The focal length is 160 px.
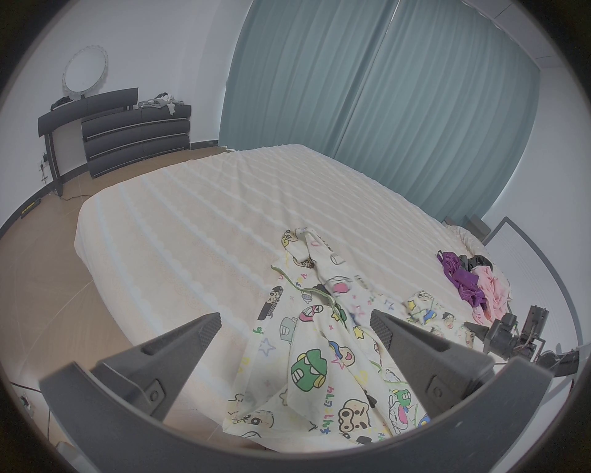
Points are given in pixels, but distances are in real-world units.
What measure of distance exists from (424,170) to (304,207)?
4.735 ft

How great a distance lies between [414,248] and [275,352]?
0.601 m

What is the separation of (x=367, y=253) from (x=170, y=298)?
438mm

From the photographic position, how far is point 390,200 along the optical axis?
88.5cm

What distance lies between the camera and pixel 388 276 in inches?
14.20

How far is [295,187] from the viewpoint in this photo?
1.863 feet

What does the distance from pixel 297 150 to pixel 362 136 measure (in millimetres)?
689

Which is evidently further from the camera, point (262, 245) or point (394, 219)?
point (394, 219)

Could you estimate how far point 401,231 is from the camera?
0.593 m

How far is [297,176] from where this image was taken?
0.655m

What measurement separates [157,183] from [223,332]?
0.445 meters

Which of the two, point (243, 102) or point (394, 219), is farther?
point (243, 102)

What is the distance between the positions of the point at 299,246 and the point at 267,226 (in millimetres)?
87

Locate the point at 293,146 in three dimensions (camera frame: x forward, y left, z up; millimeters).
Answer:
(1143, 9, 700)

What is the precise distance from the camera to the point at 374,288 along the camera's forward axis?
32.0 centimetres

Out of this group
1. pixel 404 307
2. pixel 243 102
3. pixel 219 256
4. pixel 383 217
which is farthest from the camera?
pixel 243 102

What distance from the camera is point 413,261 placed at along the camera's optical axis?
17.99 inches

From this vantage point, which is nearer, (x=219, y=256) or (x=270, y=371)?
(x=270, y=371)

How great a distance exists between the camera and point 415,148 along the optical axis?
3.614 feet

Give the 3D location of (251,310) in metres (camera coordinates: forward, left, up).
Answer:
(0.215, 0.063, -0.108)

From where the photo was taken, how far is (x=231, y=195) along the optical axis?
1.355 ft

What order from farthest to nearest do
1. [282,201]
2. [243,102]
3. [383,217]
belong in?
[243,102] → [383,217] → [282,201]

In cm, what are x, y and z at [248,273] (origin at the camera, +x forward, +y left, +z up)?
(26.0, 7.8, -6.3)
